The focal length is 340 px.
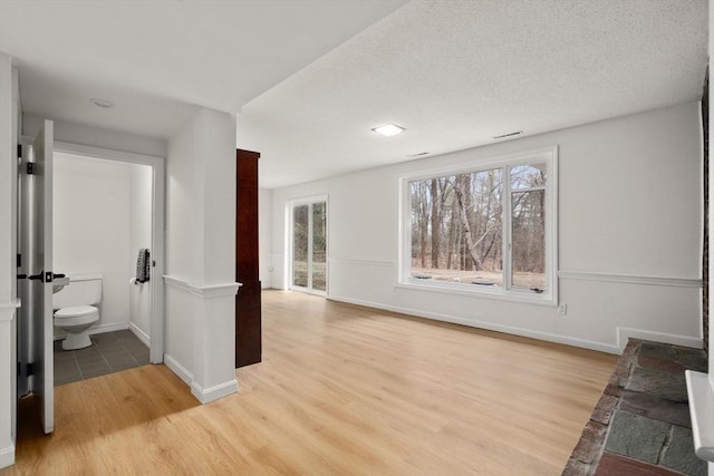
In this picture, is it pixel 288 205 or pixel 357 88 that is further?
pixel 288 205

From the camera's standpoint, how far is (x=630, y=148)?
340cm

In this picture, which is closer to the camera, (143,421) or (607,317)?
(143,421)

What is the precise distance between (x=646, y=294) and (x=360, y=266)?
3.93 m

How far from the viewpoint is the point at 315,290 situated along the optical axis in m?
7.38

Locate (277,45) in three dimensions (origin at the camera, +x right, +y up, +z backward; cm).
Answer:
(-41, 100, -177)

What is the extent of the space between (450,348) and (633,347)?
5.20ft

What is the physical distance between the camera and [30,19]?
1553 mm

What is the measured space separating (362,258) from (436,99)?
3538 mm

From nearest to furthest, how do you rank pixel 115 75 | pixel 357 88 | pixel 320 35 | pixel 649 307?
pixel 320 35 < pixel 115 75 < pixel 357 88 < pixel 649 307

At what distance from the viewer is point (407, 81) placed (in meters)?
2.66

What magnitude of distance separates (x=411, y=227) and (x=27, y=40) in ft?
15.3

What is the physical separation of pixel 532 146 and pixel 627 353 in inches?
95.1

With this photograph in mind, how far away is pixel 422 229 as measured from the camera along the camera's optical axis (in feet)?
17.7

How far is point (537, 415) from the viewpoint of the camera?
231 cm

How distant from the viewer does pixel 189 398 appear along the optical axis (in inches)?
101

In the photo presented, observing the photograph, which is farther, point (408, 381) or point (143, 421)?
point (408, 381)

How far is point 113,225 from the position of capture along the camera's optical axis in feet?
14.6

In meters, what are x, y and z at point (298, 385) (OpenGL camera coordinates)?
(-0.48, -1.20, -2.79)

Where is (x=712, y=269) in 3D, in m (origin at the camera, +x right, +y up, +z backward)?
(1.05, -0.09, -1.01)

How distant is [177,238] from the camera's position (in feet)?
9.92

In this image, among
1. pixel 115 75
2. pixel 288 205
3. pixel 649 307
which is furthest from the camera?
pixel 288 205

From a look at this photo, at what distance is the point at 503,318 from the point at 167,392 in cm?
371
